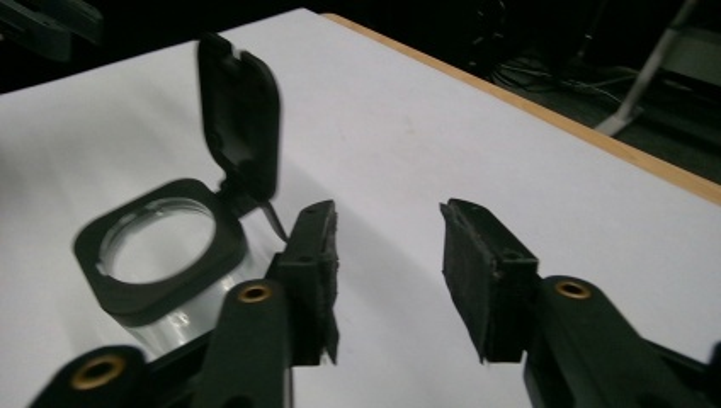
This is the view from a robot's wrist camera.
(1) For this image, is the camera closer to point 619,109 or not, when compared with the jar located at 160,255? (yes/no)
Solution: no
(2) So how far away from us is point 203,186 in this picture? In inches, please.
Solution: 8.3 in.
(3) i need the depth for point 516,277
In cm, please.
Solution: That's 7.0 cm.
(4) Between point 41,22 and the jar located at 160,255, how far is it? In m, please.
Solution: About 0.168 m, straight-line.
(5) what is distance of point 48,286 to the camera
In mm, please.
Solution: Close to 261 mm.
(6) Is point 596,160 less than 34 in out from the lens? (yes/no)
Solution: yes
